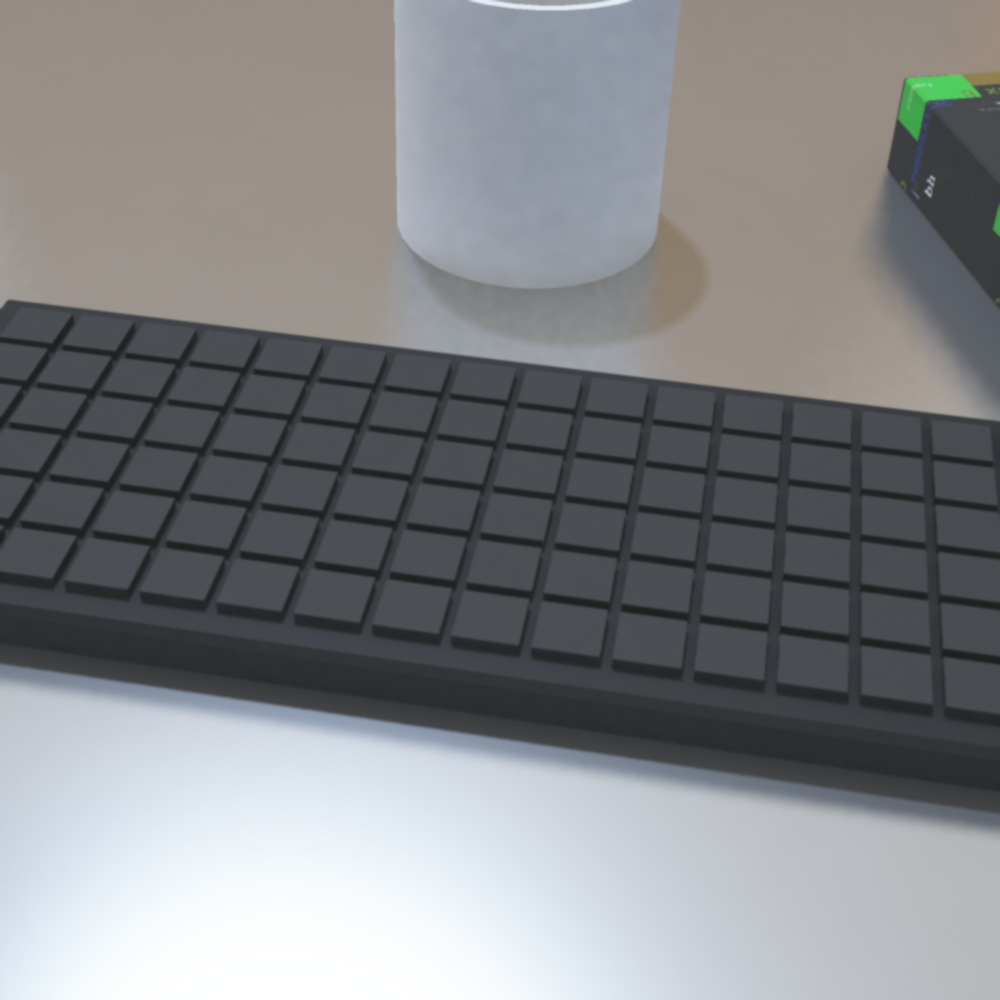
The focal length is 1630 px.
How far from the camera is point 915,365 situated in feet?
1.651

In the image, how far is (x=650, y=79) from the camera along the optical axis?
503 mm

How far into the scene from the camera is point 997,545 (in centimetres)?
41.2

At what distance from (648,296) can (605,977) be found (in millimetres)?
259

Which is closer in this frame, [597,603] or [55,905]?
[55,905]

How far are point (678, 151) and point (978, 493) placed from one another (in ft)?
0.751

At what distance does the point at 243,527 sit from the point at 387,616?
52 millimetres

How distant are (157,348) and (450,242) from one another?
0.361 feet

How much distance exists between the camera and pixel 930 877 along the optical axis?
352mm

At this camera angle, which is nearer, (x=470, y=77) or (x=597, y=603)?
(x=597, y=603)

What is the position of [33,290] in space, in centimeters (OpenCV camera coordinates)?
(-14.9, -6.7, 52.2)

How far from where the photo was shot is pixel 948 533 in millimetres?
415

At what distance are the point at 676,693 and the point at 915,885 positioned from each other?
0.066 meters

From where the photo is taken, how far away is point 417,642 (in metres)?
0.383

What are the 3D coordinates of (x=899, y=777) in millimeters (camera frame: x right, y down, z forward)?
(92, 64, 374)

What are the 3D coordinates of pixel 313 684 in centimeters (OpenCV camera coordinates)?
(-4.4, 4.4, 38.6)

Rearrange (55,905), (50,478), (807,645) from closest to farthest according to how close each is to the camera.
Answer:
(55,905) < (807,645) < (50,478)

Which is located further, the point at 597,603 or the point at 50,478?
the point at 50,478

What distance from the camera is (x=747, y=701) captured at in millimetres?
372

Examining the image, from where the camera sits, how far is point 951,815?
1.199 feet

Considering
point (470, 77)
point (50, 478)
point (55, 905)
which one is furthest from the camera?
point (470, 77)

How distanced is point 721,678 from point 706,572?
0.035 metres

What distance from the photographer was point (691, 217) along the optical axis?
22.45 inches
